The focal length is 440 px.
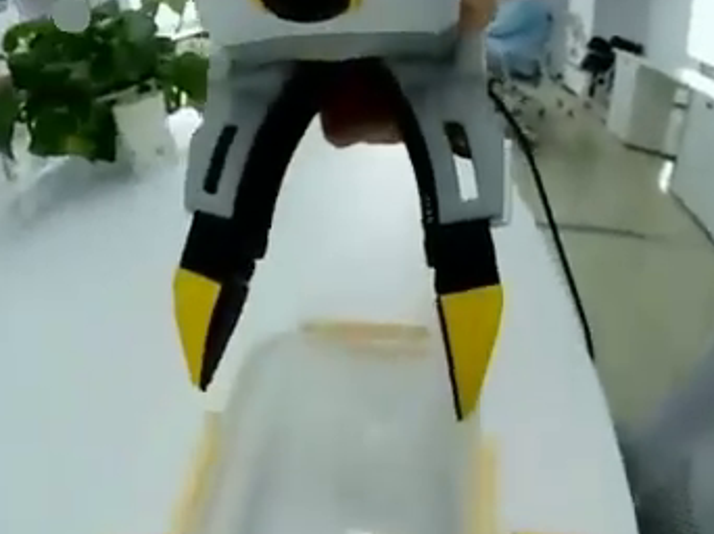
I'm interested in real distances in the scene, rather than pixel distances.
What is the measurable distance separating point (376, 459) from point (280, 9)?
0.727 ft

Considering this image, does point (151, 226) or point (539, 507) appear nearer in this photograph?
point (539, 507)

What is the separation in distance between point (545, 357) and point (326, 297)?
6.83 inches

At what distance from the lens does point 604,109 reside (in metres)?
3.330

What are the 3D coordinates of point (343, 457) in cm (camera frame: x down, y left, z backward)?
(10.7, 0.7, -23.3)

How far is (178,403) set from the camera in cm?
26.5

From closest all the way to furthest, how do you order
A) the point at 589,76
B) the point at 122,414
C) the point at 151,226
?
the point at 122,414 → the point at 151,226 → the point at 589,76

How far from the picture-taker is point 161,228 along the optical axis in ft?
1.493

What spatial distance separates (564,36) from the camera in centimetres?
331.0

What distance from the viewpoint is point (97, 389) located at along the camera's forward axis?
0.274 m

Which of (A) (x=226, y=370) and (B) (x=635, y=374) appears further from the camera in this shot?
(B) (x=635, y=374)

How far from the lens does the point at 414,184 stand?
51.3cm

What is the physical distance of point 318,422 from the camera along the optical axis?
0.254 meters

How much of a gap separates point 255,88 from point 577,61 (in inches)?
161.51

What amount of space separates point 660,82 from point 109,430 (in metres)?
3.594

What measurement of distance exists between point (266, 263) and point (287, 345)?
10.4 cm

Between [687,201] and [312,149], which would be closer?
[312,149]

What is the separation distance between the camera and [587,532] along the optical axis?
185mm

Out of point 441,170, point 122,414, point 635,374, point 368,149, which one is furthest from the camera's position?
point 635,374

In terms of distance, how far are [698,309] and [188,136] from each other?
2006 mm

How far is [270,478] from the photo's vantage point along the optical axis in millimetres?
222

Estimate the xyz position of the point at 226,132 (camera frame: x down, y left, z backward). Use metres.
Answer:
(-0.053, 0.049, -0.160)

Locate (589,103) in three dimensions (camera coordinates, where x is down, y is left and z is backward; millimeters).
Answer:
(-1620, -2162, -3567)
